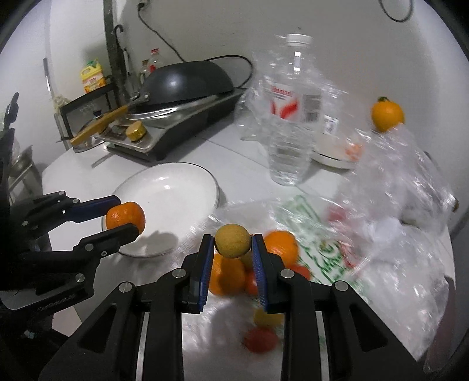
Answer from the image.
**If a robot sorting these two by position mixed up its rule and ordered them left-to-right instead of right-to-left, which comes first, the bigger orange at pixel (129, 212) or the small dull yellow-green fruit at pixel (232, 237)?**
the bigger orange

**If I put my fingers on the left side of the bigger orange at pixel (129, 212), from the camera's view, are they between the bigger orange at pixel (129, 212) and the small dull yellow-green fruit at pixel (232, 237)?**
no

